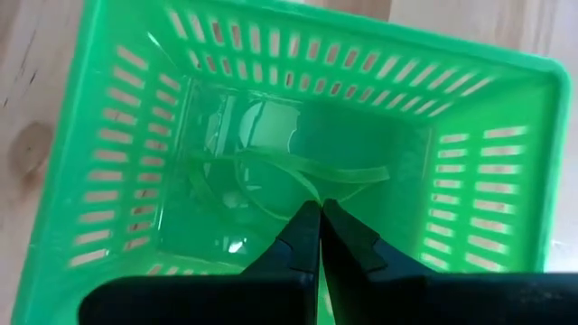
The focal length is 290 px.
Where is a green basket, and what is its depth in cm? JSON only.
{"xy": [249, 108], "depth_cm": 14.1}
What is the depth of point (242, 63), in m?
0.12
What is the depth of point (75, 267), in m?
0.09
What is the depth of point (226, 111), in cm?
14.0
